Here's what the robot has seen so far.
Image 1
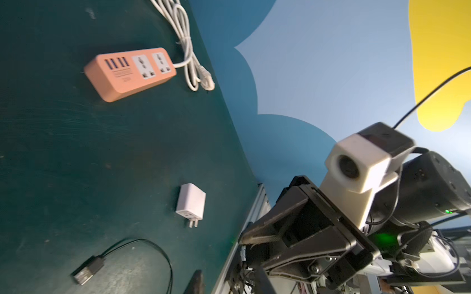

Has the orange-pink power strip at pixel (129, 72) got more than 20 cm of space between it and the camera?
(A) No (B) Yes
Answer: B
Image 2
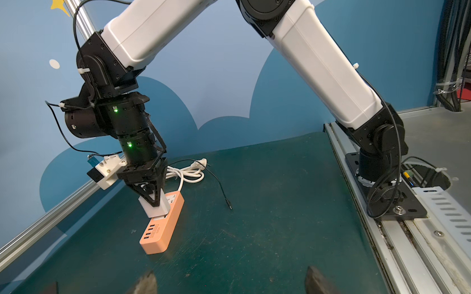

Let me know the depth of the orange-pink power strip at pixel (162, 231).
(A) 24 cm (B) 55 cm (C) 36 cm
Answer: C
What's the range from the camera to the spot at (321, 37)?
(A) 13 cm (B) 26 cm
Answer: B
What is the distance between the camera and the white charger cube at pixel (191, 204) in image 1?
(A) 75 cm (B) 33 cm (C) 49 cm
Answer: B
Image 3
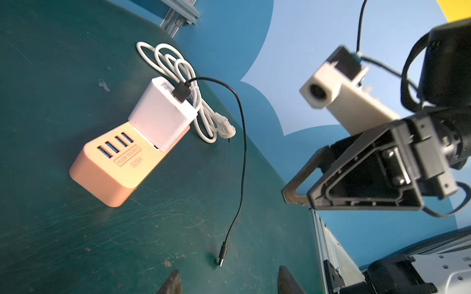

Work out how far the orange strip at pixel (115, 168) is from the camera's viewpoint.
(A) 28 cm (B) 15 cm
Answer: B
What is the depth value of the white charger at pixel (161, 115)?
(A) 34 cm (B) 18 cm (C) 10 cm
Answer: B
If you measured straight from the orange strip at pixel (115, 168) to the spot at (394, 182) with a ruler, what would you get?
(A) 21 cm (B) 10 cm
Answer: A
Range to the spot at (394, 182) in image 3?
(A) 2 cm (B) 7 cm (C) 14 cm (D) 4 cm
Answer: C
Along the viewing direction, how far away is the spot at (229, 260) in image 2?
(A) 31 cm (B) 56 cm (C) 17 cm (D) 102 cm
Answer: A
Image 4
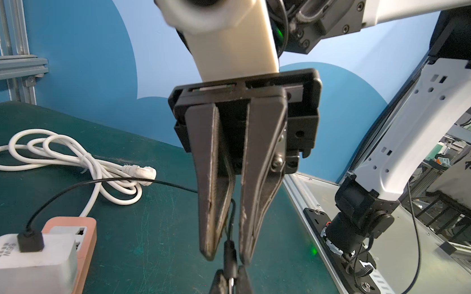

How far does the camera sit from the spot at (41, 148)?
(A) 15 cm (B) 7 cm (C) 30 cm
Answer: C
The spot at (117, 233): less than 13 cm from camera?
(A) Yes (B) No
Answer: B
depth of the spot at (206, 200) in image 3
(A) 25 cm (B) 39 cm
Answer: A
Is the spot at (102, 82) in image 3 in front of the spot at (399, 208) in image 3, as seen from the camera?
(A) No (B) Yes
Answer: A
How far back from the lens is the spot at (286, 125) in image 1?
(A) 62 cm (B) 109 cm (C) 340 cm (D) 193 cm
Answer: A
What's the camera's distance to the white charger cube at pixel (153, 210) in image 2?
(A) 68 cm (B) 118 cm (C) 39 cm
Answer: C
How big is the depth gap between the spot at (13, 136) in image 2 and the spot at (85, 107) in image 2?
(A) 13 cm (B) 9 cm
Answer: A
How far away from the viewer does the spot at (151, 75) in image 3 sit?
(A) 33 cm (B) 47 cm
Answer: A
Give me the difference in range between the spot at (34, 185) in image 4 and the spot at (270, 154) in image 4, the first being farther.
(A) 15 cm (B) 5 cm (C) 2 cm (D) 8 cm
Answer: A
